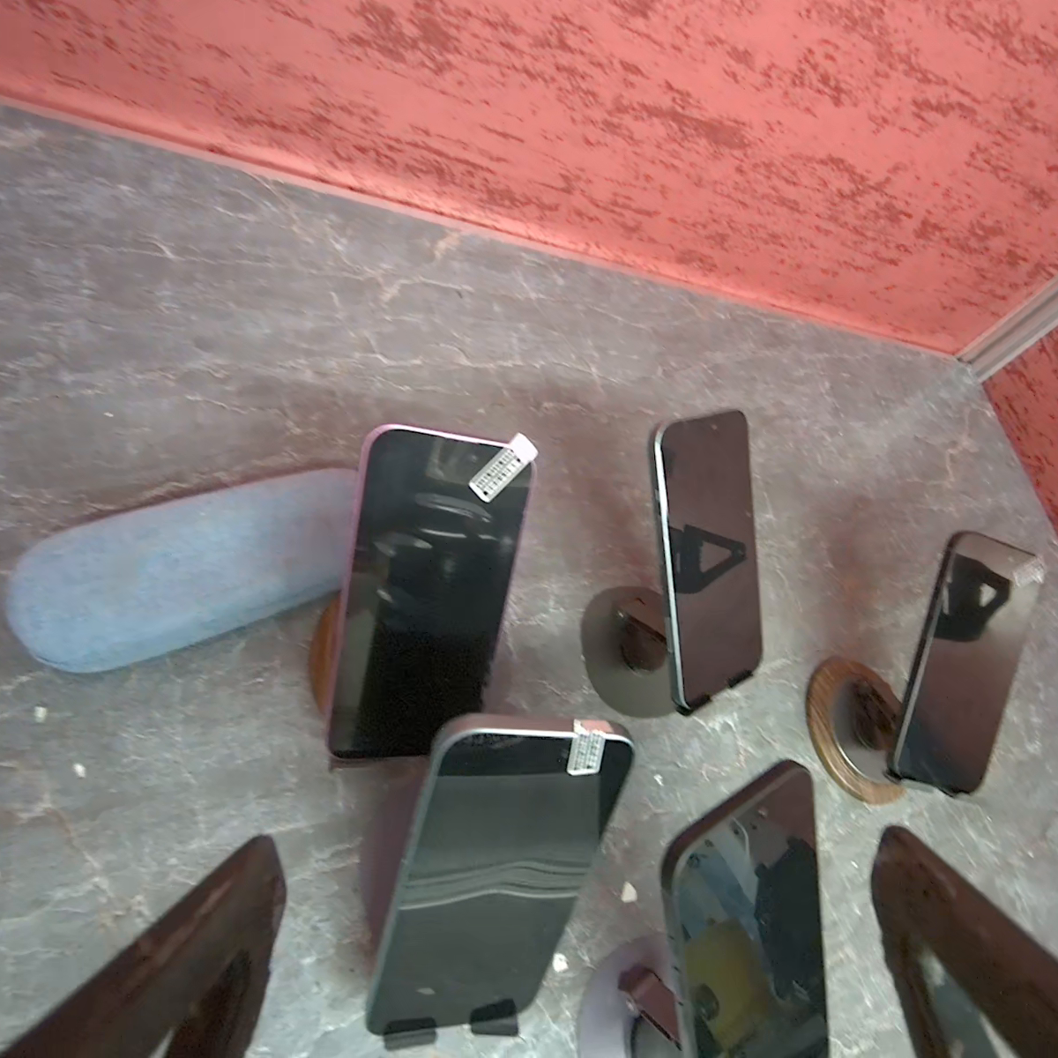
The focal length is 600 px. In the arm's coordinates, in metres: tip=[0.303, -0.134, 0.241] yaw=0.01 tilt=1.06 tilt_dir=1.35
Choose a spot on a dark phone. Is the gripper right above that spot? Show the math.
Dark phone: pixel (969, 648)
Spot straight below the gripper: (415, 897)
Offset right in the picture ≈ 0.316 m
Offset up in the picture ≈ 0.122 m
Picture right, in the arm's axes = (cos(yaw), sin(yaw)) = (cos(0.01), sin(0.01)) = (1.000, 0.010)
Picture up, in the arm's axes = (-sin(yaw), cos(yaw)) = (-0.010, 1.000)
Move = offset right × picture right + offset up × picture up = 0.316 × (1.000, 0.010) + 0.122 × (-0.010, 1.000) = (0.315, 0.125) m
Target = tip + move = (0.303, -0.134) + (0.315, 0.125) = (0.618, -0.009) m
Length of the move = √(0.315² + 0.125²) = 0.339 m
Lined up (within 0.02 m)? 0.339 ≥ 0.02, so no
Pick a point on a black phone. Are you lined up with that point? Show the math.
Black phone: pixel (428, 575)
Spot straight below the gripper: (415, 897)
Offset right in the picture ≈ -0.010 m (as if seen from straight overhead; perspective puts the point's pixel right of the landing spot)
Offset up in the picture ≈ 0.110 m
Picture right, in the arm's axes = (cos(yaw), sin(yaw)) = (cos(0.01), sin(0.01)) = (1.000, 0.010)
Picture up, in the arm's axes = (-sin(yaw), cos(yaw)) = (-0.010, 1.000)
Move = offset right × picture right + offset up × picture up = -0.010 × (1.000, 0.010) + 0.110 × (-0.010, 1.000) = (-0.011, 0.110) m
Target = tip + move = (0.303, -0.134) + (-0.011, 0.110) = (0.292, -0.024) m
Length of the move = √((-0.011)² + 0.110²) = 0.111 m
Lined up (within 0.02 m)? 0.111 ≥ 0.02, so no
